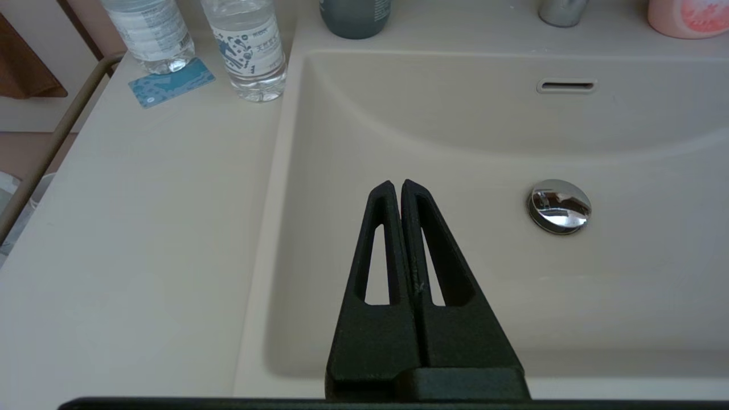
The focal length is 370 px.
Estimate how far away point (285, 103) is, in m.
0.34
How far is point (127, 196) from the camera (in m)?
0.35
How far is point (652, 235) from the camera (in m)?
0.40
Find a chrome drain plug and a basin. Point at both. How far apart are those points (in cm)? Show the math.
Chrome drain plug: pixel (560, 206), depth: about 41.7 cm
Basin: pixel (455, 142), depth: about 45.9 cm
Gap in the image plane: about 13.7 cm
Depth gap = 45.9 - 41.7 = 4.2 cm
Total distance = sqrt(gap in the image plane^2 + depth gap^2) = sqrt(13.7^2 + 4.2^2) = 14.3 cm
